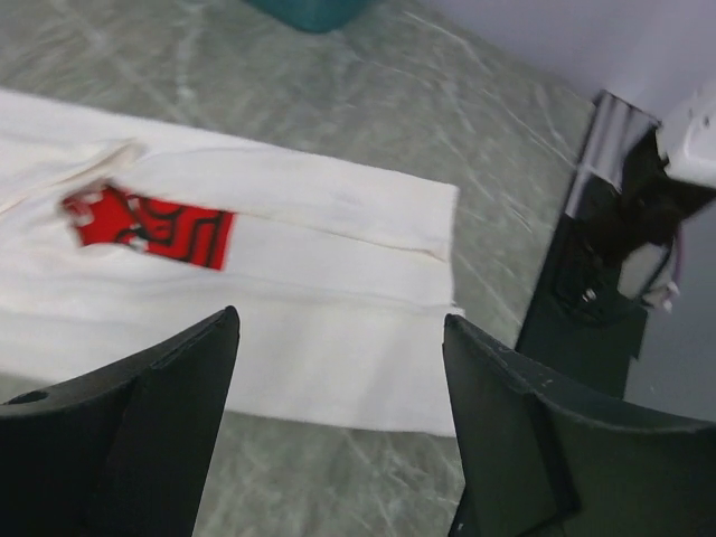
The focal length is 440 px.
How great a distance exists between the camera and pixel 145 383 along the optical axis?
87mm

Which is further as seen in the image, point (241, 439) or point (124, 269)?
point (124, 269)

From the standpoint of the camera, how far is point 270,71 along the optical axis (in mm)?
515

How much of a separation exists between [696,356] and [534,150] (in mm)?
304

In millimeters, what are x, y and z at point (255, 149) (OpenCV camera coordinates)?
(-104, -126, 450)

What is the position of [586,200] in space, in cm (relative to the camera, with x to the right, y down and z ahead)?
(28.6, -8.8, 54.0)

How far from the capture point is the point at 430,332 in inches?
16.35

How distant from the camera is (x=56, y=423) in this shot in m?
0.06

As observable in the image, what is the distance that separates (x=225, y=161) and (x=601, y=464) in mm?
434

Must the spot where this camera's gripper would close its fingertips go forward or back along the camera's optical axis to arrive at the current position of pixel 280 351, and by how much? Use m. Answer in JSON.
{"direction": "forward", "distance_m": 0.224}

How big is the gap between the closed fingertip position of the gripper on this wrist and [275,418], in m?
0.23

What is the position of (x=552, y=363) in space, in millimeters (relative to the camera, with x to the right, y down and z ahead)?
(194, 91, 432)

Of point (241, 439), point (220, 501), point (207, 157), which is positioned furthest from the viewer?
point (207, 157)

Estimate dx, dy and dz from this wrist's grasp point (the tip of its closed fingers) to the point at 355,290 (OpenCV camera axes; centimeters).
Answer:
(0.5, 0.0, 26.7)

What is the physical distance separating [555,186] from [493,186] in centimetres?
9.0

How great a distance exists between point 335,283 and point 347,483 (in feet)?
0.56

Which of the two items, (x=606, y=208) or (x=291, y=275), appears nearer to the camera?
(x=291, y=275)

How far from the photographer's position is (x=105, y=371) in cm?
9.2

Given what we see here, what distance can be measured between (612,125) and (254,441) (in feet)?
2.08

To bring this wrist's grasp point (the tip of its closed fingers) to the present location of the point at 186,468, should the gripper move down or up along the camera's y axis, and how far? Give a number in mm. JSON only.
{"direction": "down", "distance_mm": 31}

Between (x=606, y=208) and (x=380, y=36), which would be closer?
(x=606, y=208)

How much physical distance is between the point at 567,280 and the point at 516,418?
0.44 meters

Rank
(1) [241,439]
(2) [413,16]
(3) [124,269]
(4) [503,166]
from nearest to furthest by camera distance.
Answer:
(1) [241,439] < (3) [124,269] < (4) [503,166] < (2) [413,16]

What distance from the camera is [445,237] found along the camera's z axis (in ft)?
1.54

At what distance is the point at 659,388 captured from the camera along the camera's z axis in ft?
1.49

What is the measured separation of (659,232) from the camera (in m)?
0.41

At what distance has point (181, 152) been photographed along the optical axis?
42.8cm
